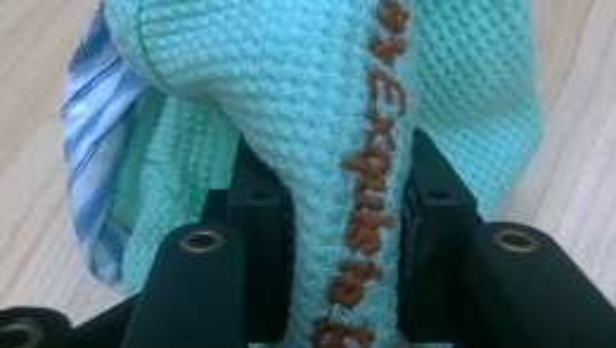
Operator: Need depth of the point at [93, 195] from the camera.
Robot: 0.130 meters.
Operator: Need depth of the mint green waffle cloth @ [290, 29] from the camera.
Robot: 0.081 meters.
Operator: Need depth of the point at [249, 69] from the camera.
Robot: 0.083 meters.
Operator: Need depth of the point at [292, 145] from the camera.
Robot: 0.082 meters.
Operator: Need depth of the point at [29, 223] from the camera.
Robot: 0.167 meters.
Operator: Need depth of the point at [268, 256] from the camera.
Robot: 0.083 meters.
